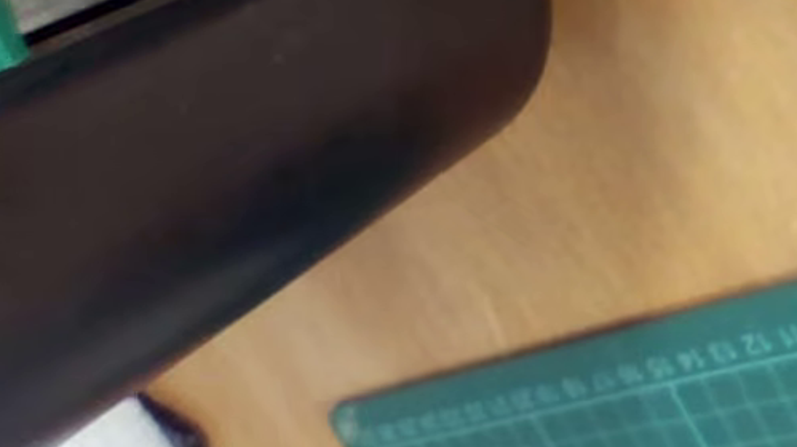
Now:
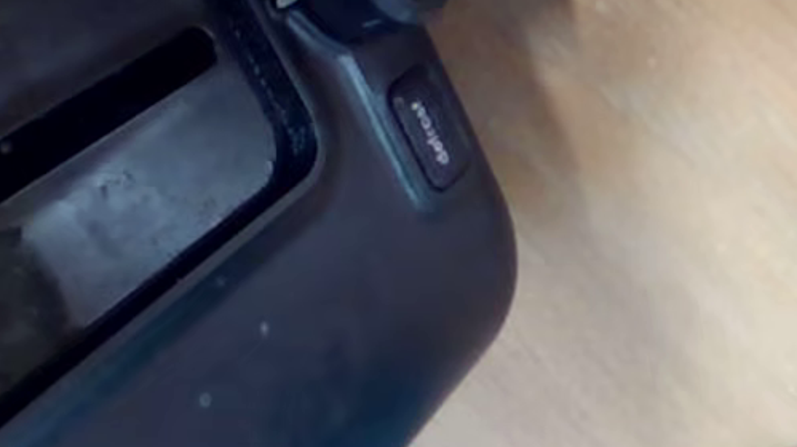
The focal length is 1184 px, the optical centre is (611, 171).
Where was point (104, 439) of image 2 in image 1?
[195, 50]
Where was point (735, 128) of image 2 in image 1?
out of view
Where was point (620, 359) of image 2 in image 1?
[616, 176]
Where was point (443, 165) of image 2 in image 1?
out of view
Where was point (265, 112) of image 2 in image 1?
out of view
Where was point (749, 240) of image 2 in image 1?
[762, 69]
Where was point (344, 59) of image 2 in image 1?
out of view
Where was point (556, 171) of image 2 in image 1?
out of view
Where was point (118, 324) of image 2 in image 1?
out of view
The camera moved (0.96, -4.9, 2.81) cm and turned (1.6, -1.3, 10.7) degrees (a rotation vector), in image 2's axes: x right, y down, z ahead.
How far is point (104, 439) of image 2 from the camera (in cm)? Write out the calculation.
In image 1: (195, 50)
Lens distortion: small
Corrected for the turn = (195, 50) rotated by (-1.6, 1.3, -10.7) degrees = (213, 160)
Shift in y = 160 - 439 = -279 px
Pixels from centre = 160 - 171 = -11 px
Depth = (focal length · move down - pixels from centre · move ahead) / shift = (1184 · (-4.9) - (-11) · 2.81) / (-279) = (-5801.6 - (-30.91)) / (-279) = -5770.69 / (-279) = 20.7 cm
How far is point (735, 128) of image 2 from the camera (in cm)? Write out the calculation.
In image 1: out of view, so can't triangulate
Depth by eye ≈ 31.8 cm
